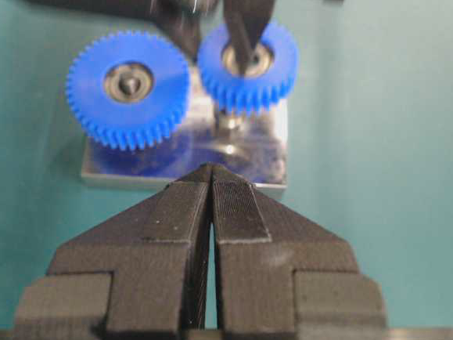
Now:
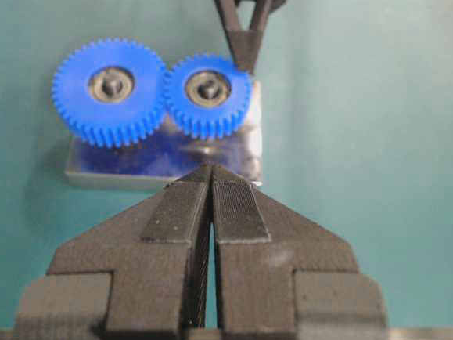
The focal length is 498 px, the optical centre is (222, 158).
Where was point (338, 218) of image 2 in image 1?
[367, 225]
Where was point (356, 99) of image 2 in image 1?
[389, 95]
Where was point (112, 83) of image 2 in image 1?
[129, 81]
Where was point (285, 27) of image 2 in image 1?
[314, 15]
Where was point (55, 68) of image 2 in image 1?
[71, 61]
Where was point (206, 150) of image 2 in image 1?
[228, 151]
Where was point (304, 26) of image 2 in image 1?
[334, 14]
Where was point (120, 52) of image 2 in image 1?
[138, 46]
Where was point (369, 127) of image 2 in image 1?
[402, 126]
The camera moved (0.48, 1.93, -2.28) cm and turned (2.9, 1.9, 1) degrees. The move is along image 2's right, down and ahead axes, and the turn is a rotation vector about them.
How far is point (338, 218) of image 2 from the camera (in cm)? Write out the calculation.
Match in image 1: (367, 225)
Lens distortion: small
Without the rotation = (367, 225) rotated by (-2.9, -1.9, -1) degrees = (352, 248)
Disparity in y = 248 - 218 = 30 px
Pixels from centre = 248 - 158 = 90 px
Depth = (focal length × move down - pixels from centre × move ahead) / disparity = (498 × 1.93 - 90 × (-2.28)) / 30 = (961.14 - (-205.2)) / 30 = 1166.34 / 30 = 38.9 cm
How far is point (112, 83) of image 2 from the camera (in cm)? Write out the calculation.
Match in image 1: (129, 81)
Lens distortion: small
Without the rotation = (129, 81) rotated by (-2.9, -1.9, -1) degrees = (111, 108)
Disparity in y = 108 - 83 = 25 px
Pixels from centre = 108 - 158 = -50 px
Depth = (focal length × move down - pixels from centre × move ahead) / disparity = (498 × 1.93 - (-50) × (-2.28)) / 25 = (961.14 - 114) / 25 = 847.14 / 25 = 33.9 cm
